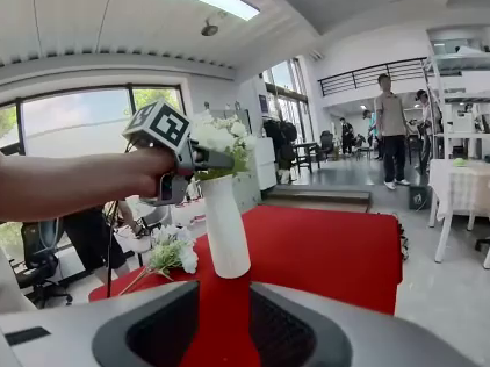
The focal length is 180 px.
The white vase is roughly 7.9cm across.
